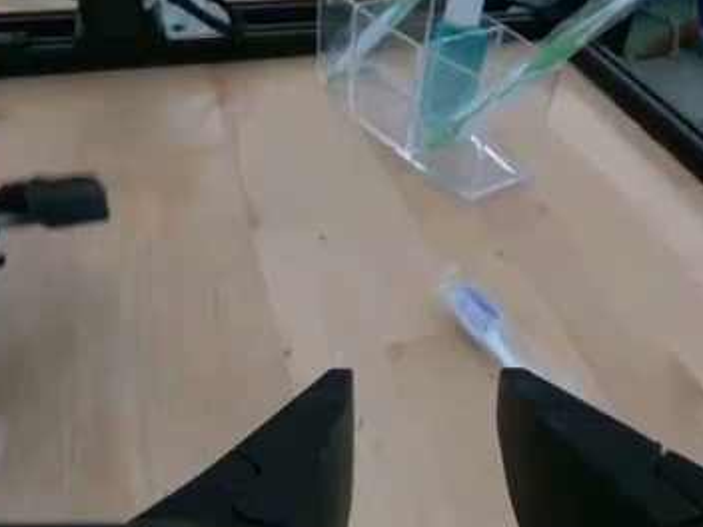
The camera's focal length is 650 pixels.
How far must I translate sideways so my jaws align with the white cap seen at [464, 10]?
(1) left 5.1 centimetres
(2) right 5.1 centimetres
2

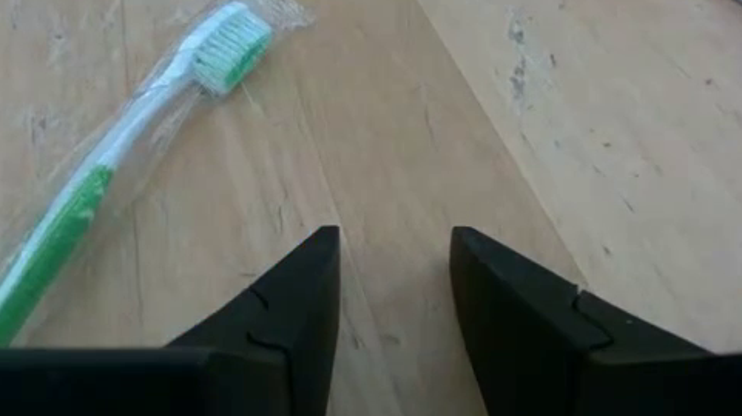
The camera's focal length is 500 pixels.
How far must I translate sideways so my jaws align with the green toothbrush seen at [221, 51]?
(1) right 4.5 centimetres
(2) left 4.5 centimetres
2

